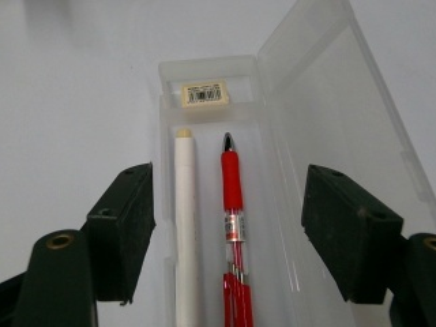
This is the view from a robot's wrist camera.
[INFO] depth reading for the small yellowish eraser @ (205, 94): 21 cm
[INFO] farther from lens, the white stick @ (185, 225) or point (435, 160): point (435, 160)
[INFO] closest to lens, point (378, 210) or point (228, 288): point (378, 210)
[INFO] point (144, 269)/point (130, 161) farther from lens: point (130, 161)
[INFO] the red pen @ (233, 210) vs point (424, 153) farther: point (424, 153)
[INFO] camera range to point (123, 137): 21 cm
